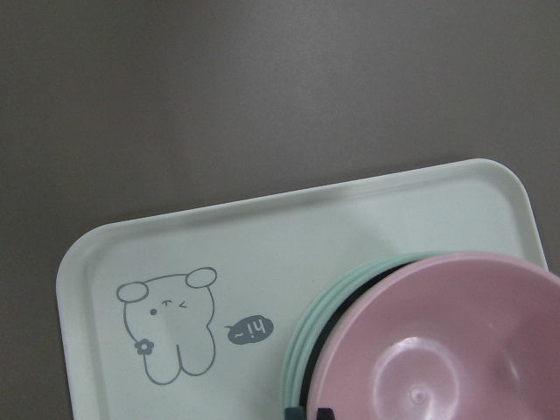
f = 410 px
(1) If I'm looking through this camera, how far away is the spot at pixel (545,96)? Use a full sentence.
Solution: The distance from the camera to the spot at pixel (545,96) is 0.310 m.
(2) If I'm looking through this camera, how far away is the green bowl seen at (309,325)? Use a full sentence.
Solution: The distance from the camera to the green bowl seen at (309,325) is 0.245 m.
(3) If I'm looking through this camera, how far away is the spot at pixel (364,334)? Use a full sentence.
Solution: The distance from the camera to the spot at pixel (364,334) is 0.206 m.
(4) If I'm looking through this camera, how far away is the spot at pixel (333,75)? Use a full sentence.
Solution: The distance from the camera to the spot at pixel (333,75) is 0.286 m.
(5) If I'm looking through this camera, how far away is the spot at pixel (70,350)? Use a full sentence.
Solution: The distance from the camera to the spot at pixel (70,350) is 0.233 m.
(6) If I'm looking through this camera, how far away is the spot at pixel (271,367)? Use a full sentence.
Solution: The distance from the camera to the spot at pixel (271,367) is 0.250 m.
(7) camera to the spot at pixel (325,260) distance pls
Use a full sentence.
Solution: From the look of it, the spot at pixel (325,260) is 0.265 m from the camera.
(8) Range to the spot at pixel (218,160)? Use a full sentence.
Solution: The distance between the lens and the spot at pixel (218,160) is 0.266 m.
